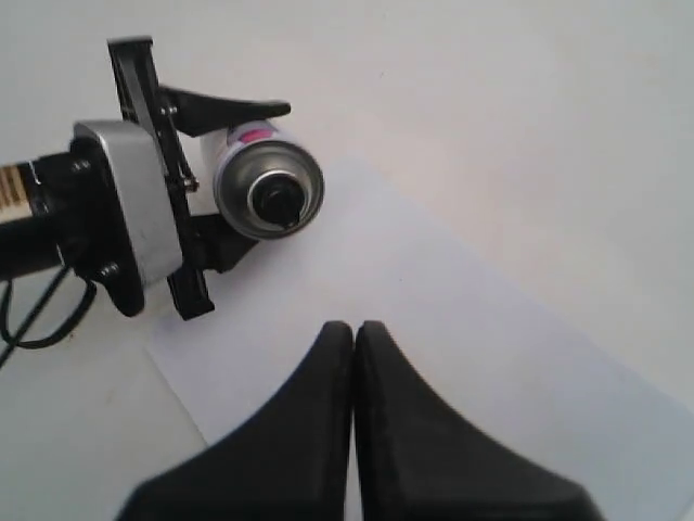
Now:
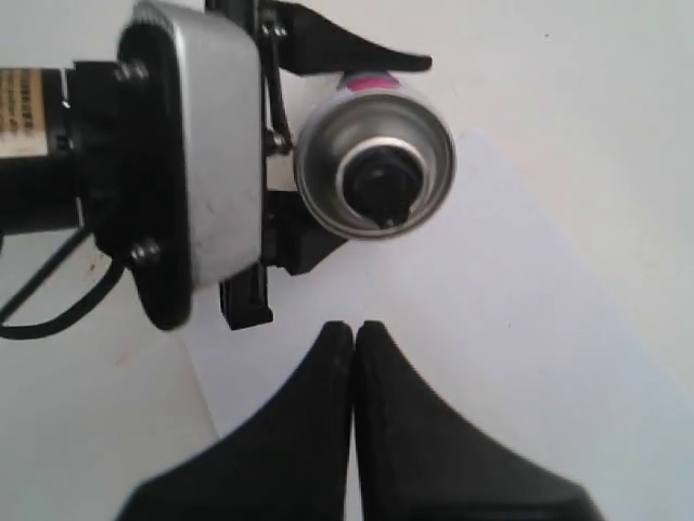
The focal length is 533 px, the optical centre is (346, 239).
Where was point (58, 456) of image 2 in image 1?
[68, 491]
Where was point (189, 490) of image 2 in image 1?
on the gripper
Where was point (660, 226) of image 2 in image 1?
[492, 185]
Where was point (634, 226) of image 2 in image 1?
[475, 190]
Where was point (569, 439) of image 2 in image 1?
[460, 351]
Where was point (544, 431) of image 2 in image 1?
[442, 351]
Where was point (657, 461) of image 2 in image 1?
[524, 348]
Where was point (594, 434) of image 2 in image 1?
[477, 342]
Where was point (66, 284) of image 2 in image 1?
[51, 354]
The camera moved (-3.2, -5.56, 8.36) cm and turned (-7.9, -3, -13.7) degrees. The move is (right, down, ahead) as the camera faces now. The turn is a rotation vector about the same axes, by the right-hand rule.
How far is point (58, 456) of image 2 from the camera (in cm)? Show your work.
Same point in image 1: (68, 491)
Lens distortion: small
Corrected for the turn = (68, 491) rotated by (7.9, 3, 13.7) degrees = (74, 338)
Parallax in y = 338 − 456 = -118 px
Pixels from centre = 338 − 239 = 99 px
Depth = (focal length × move down − pixels from centre × move ahead) ÷ parallax = (533 × (-5.56) − 99 × 8.36) ÷ (-118) = (-2963.48 − 827.64) ÷ (-118) = -3791.12 ÷ (-118) = 32.1 cm
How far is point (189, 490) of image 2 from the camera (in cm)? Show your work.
Same point in image 1: it moves with the camera, so can't triangulate
Depth ≈ 5.4 cm
